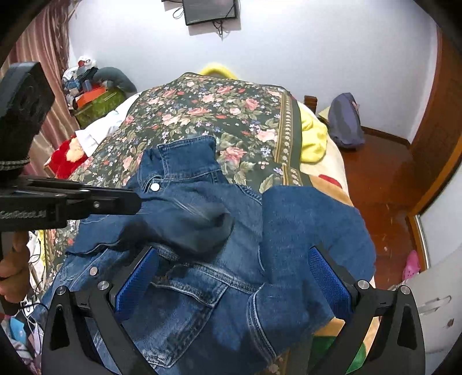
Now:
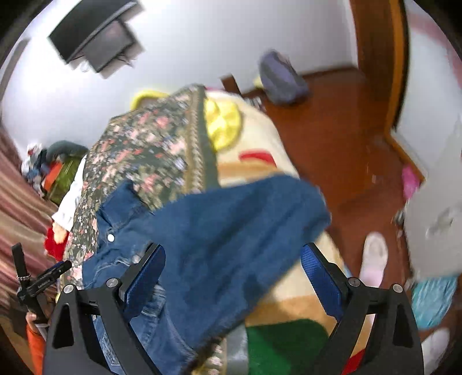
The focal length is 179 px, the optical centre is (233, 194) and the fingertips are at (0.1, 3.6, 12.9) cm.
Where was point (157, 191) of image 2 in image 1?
[243, 167]
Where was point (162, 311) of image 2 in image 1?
[219, 301]
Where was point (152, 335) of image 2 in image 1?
[201, 329]
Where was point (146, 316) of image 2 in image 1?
[196, 303]
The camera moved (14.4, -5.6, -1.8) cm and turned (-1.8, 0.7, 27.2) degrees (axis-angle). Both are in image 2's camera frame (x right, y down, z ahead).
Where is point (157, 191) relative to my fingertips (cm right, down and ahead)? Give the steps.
Match in image 1: (243, 167)
Lens distortion: too large to triangulate
Estimated depth ≈ 34.3 cm
Right of the camera ≈ -15.6 cm
Down from the camera ≈ -0.6 cm
From the fingertips = (right, down, depth) - fingertips = (-15.6, -0.6, 34.3) - (0.1, 3.6, 12.9) = (-15.7, -4.2, 21.4) cm
Would closing now pinch that exact spot? no
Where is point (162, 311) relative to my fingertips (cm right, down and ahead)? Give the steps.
Match in image 1: (219, 301)
Lens distortion: too large to triangulate
Estimated depth ≈ 20.0 cm
Right of the camera ≈ -10.1 cm
Down from the camera ≈ 16.7 cm
From the fingertips = (right, down, depth) - fingertips = (-10.1, 16.7, 20.0) - (0.1, 3.6, 12.9) = (-10.2, 13.1, 7.1) cm
Would closing now pinch that exact spot? no
